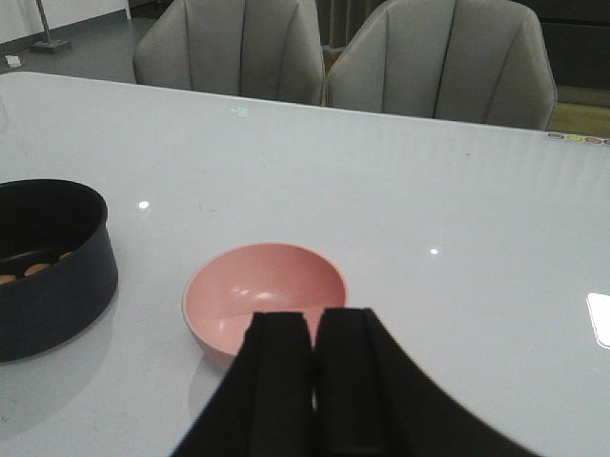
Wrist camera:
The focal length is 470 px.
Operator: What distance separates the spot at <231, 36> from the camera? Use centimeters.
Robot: About 118.9 cm
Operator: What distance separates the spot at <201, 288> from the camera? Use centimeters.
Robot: About 39.7 cm
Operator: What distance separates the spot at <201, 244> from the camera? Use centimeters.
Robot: About 53.4 cm
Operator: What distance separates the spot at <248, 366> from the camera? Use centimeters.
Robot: About 8.9 cm
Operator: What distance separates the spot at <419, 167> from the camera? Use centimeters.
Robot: About 69.5 cm
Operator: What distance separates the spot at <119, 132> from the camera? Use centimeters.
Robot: About 79.2 cm
